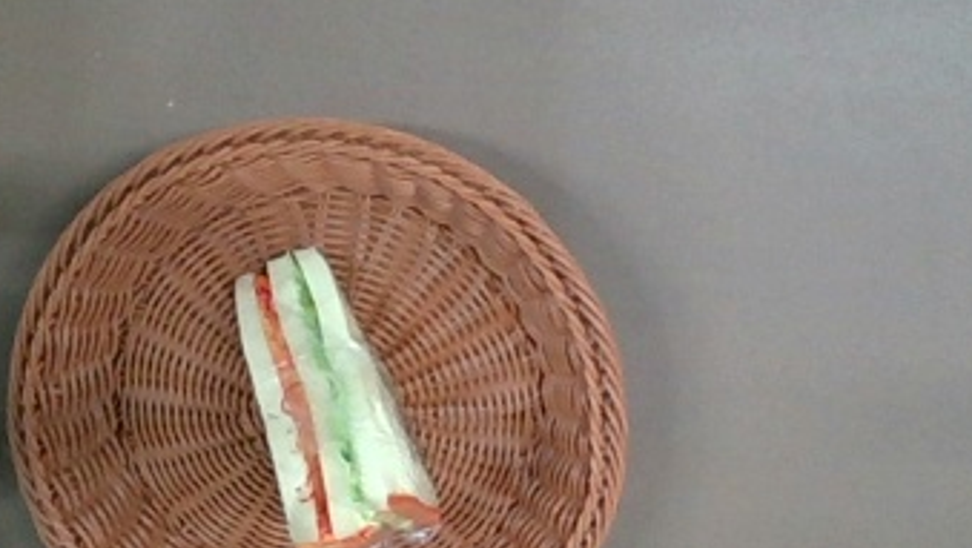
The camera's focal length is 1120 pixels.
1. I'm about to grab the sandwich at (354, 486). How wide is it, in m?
roughly 0.056 meters
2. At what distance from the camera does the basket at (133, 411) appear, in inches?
roughly 22.4 inches
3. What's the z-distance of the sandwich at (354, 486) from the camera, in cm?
roughly 45.8 centimeters
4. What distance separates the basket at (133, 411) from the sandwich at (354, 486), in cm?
roughly 16.4 centimeters
